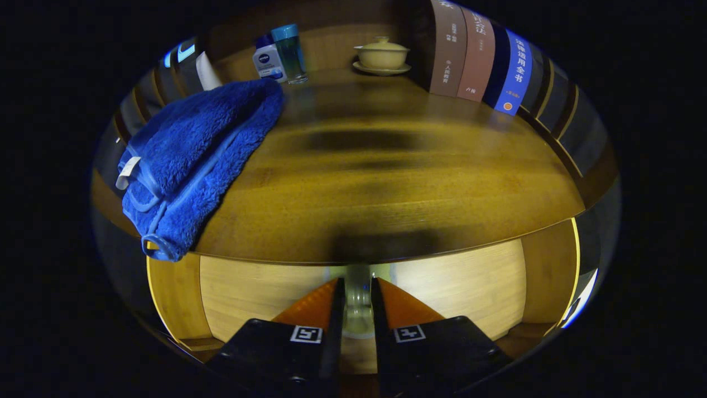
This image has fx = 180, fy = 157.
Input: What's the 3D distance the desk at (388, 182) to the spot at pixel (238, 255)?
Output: roughly 4.0 inches
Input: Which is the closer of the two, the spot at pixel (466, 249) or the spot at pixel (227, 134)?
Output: The spot at pixel (466, 249), by the look of it.
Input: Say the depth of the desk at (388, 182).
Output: 4.1 inches, roughly.
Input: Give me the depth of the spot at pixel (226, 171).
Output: The depth is 4.1 inches.
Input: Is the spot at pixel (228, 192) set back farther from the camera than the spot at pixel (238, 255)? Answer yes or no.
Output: Yes.
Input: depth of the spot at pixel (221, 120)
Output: The camera is 3.6 inches from the spot at pixel (221, 120).
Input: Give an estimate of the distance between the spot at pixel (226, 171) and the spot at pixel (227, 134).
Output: Around 1.3 inches, point to point.
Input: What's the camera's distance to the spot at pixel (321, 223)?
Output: The camera is 3.7 inches from the spot at pixel (321, 223).
